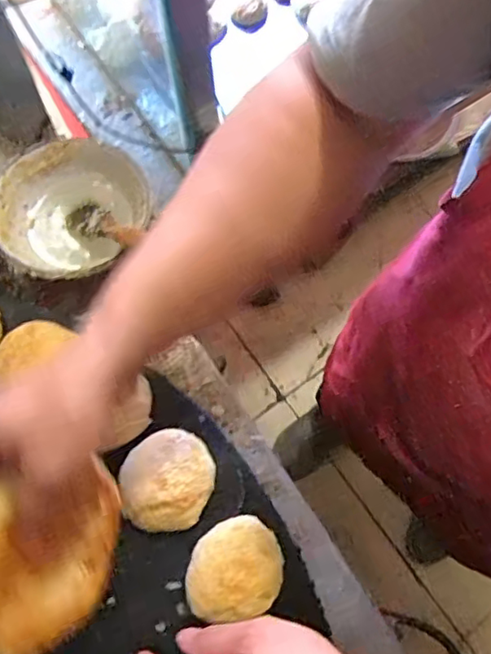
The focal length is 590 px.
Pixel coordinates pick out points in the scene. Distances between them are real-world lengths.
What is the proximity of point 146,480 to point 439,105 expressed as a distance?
0.345 meters

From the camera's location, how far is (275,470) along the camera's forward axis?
56.7 cm

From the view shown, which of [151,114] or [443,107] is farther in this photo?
[151,114]

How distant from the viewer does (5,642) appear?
14.48 inches

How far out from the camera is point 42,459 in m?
0.324

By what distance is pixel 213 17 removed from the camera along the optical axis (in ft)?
3.317

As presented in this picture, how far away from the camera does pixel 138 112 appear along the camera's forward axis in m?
0.951

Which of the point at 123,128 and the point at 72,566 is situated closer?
the point at 72,566

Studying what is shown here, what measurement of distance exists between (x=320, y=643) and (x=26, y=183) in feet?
1.581

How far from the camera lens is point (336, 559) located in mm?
545

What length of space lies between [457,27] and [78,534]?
39.2cm

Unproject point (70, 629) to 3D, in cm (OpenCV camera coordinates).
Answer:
(-11.5, 19.9, 40.8)

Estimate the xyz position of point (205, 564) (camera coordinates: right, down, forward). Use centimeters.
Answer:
(-3.0, 17.9, 46.2)

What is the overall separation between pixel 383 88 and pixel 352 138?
0.034 meters

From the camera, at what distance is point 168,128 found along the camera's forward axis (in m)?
0.945

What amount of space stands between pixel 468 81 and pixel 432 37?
3.4 cm

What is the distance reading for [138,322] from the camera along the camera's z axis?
1.129 feet

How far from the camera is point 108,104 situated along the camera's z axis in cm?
95.2

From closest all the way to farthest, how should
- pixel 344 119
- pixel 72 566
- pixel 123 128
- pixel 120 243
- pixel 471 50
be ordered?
pixel 471 50
pixel 344 119
pixel 72 566
pixel 120 243
pixel 123 128

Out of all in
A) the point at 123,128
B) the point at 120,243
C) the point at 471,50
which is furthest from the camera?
the point at 123,128

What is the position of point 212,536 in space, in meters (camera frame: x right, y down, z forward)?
(-0.025, 0.161, 0.470)

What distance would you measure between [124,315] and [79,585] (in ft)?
0.657

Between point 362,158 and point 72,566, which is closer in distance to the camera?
point 362,158
